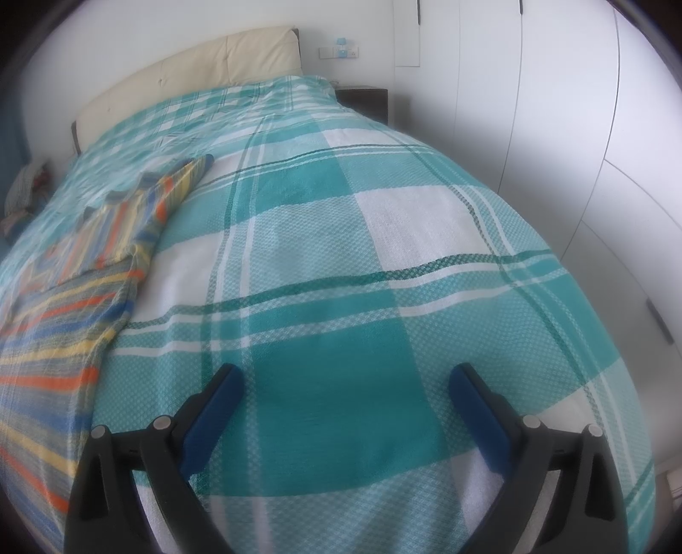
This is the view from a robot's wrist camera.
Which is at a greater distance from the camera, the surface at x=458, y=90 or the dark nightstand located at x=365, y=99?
Looks like the dark nightstand located at x=365, y=99.
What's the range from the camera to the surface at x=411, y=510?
I'd estimate 2.5 inches.
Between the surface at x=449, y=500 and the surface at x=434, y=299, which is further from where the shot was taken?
The more distant is the surface at x=434, y=299.
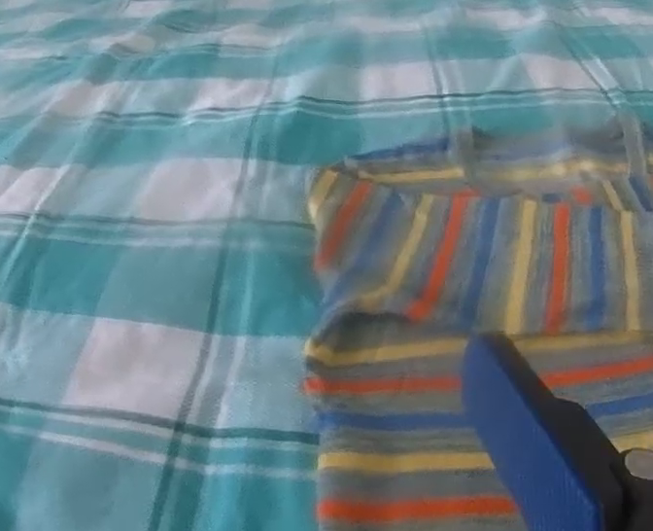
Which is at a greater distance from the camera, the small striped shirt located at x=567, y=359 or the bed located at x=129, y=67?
Looks like the bed.
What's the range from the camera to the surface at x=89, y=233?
I'd estimate 17.1 inches.
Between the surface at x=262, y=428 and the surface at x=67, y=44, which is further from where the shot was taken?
The more distant is the surface at x=67, y=44.
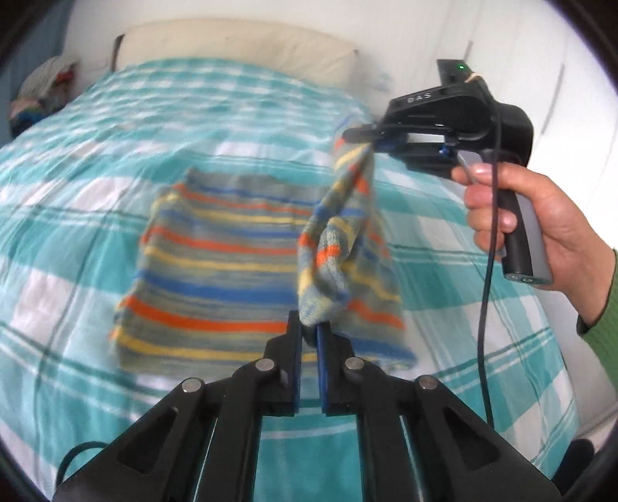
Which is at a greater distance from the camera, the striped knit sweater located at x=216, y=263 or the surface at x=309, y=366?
Looks like the striped knit sweater located at x=216, y=263.
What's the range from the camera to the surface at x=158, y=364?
I'd estimate 5.2 inches.
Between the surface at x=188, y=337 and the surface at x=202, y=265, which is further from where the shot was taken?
The more distant is the surface at x=202, y=265.
